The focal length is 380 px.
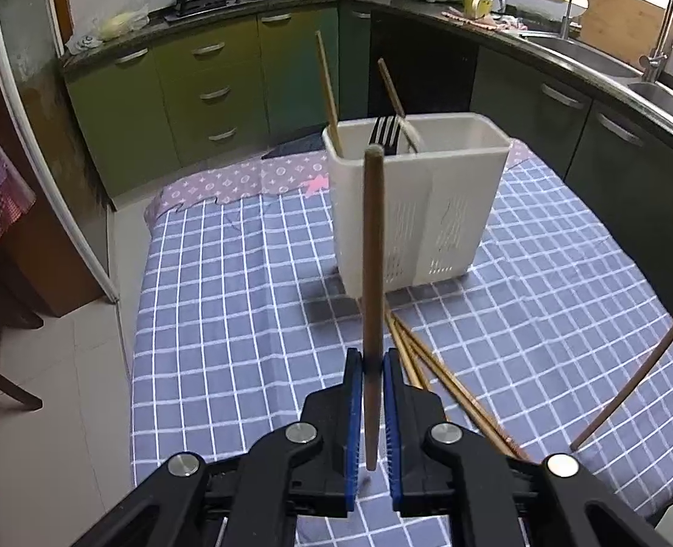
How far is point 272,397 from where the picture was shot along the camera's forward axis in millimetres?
304

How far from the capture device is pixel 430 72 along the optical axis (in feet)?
3.804

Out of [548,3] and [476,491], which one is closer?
[476,491]

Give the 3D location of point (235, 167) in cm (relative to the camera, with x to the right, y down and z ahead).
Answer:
(-15.3, -15.8, 53.2)

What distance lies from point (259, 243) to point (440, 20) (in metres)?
1.043

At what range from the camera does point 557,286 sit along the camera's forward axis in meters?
0.365

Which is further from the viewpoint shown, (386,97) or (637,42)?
(386,97)

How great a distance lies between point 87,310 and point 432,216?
4.808 ft

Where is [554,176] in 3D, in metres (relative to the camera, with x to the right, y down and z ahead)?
(0.337, -0.152, 0.500)

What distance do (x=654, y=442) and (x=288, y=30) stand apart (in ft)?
5.988

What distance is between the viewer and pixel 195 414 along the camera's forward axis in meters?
0.293

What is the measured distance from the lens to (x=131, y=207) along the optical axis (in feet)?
5.447

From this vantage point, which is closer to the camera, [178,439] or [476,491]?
[476,491]

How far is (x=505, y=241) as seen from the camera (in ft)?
1.358

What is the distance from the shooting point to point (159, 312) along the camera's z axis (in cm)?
36.6

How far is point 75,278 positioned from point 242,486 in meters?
1.477

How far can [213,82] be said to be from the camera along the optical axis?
4.795 feet
